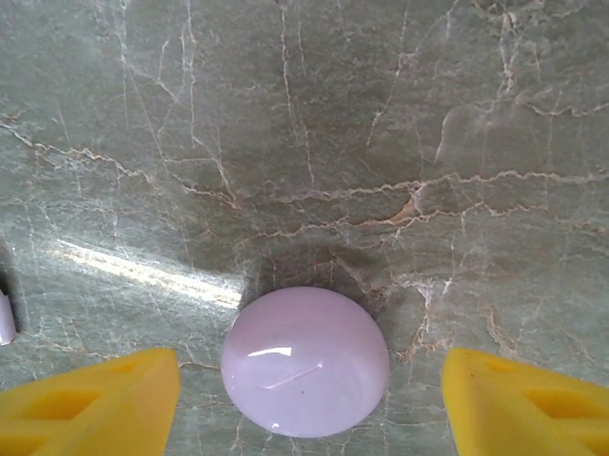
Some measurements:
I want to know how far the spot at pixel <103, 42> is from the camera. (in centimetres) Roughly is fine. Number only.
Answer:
9
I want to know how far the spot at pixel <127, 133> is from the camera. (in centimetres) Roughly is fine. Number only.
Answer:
10
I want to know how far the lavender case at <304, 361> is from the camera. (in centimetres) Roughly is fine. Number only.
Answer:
10
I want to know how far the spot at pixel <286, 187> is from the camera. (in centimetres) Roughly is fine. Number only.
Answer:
10
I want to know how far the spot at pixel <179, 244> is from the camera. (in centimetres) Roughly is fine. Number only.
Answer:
11
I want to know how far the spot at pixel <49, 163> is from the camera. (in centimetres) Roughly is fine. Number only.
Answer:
10
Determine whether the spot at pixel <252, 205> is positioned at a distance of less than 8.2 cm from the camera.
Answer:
no
